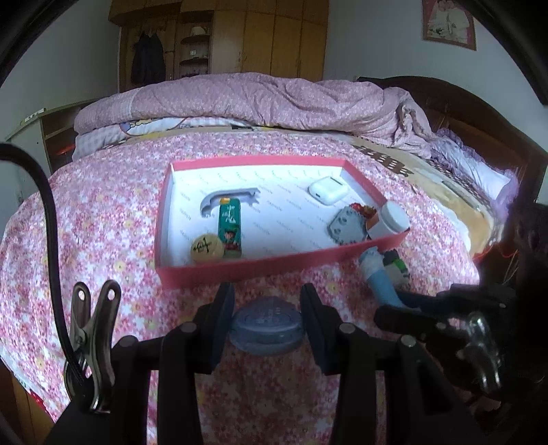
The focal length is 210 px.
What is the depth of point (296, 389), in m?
0.12
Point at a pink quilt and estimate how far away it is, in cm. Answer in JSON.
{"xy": [253, 399], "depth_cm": 11.4}
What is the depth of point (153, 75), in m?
2.13
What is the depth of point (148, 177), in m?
0.28
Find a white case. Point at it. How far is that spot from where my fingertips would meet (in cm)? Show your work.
Where the fingertips would meet: pixel (264, 288), depth ≈ 13.1 cm
White case: pixel (329, 189), depth ≈ 27.0 cm
Ahead = object depth - fingertip depth = 27.0 - 13.1 = 13.9 cm
Right of the fingertips ≈ 8.8 cm
Down from the fingertips ≈ -9.6 cm
Distance = √(ahead² + right² + down²) = √(13.9² + 8.8² + (-9.6)²) = 19.0 cm
